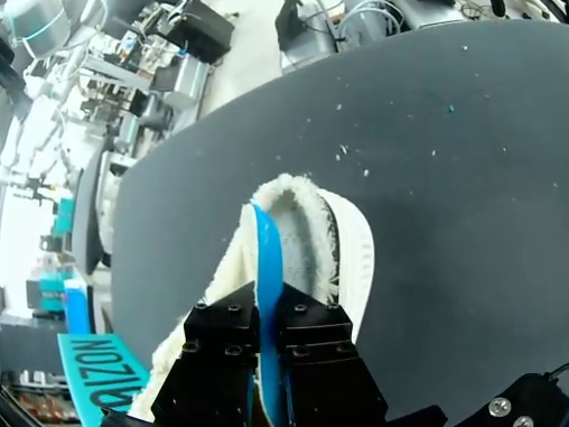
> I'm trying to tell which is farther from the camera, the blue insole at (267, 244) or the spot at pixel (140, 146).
The spot at pixel (140, 146) is further away.
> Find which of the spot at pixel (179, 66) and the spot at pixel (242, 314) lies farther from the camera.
That's the spot at pixel (179, 66).
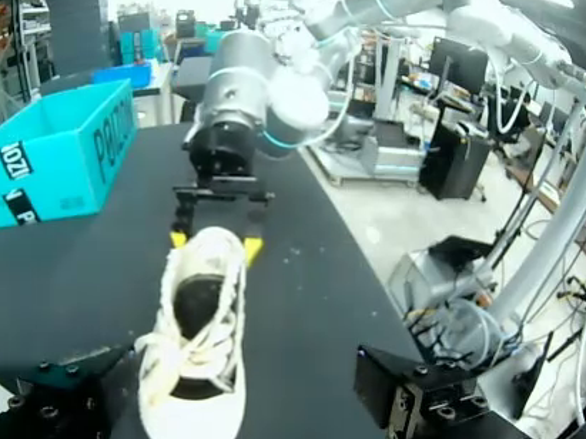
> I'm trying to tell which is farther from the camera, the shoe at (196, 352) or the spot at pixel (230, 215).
The spot at pixel (230, 215) is further away.
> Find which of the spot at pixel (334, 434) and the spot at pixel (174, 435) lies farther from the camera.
That's the spot at pixel (334, 434).
